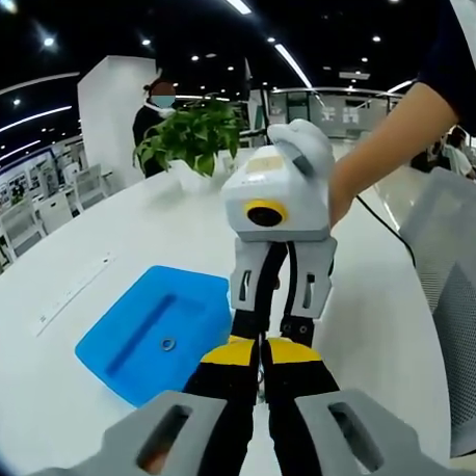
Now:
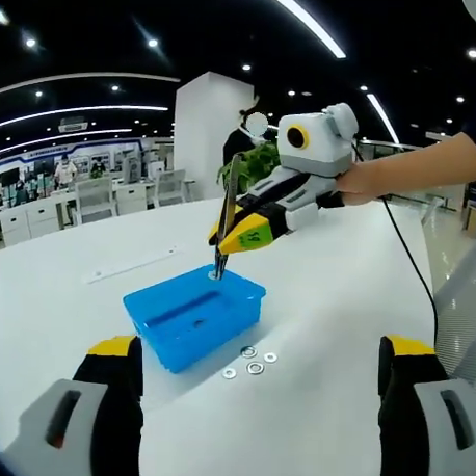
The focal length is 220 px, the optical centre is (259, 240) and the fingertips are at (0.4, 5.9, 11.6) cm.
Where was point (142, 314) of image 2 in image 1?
[100, 360]
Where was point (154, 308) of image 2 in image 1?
[110, 345]
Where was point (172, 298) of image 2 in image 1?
[126, 324]
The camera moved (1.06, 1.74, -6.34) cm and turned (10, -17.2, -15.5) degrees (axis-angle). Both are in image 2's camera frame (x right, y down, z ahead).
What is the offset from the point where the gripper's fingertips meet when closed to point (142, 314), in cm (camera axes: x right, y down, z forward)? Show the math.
Same point in image 1: (100, 360)
Lens distortion: too large to triangulate
Estimated depth ≈ 27.0 cm
Right of the camera ≈ -16.6 cm
Down from the camera ≈ 10.6 cm
From the fingertips = (right, down, depth) - fingertips = (-16.6, 10.6, 27.0) - (0.4, 5.9, 11.6) = (-17.0, 4.7, 15.4) cm
Between the fingers? no
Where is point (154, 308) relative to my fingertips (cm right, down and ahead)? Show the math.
Same point in image 1: (110, 345)
Lens distortion: too large to triangulate
Estimated depth ≈ 28.5 cm
Right of the camera ≈ -15.4 cm
Down from the camera ≈ 9.9 cm
From the fingertips = (right, down, depth) - fingertips = (-15.4, 9.9, 28.5) - (0.4, 5.9, 11.6) = (-15.8, 4.0, 16.9) cm
Between the fingers? no
